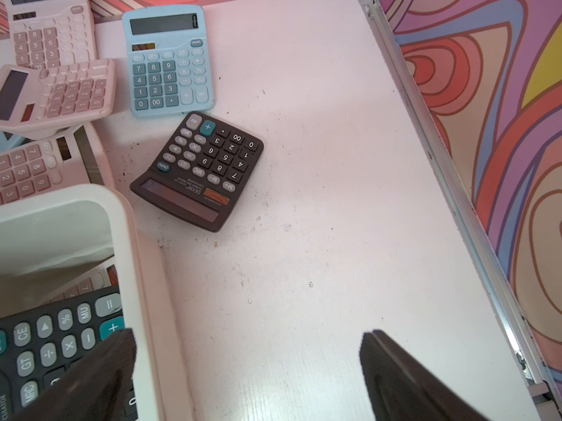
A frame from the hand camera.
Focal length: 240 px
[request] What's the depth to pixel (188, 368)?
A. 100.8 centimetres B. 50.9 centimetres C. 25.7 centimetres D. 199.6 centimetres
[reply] C. 25.7 centimetres
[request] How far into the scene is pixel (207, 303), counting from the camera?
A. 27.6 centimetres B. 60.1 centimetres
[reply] A. 27.6 centimetres
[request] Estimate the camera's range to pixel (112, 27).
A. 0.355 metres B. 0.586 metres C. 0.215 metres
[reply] A. 0.355 metres
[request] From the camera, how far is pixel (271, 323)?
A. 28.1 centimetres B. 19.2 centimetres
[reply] A. 28.1 centimetres
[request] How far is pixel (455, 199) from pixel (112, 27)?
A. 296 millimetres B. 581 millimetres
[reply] B. 581 millimetres
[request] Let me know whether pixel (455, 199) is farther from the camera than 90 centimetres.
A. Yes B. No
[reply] B. No
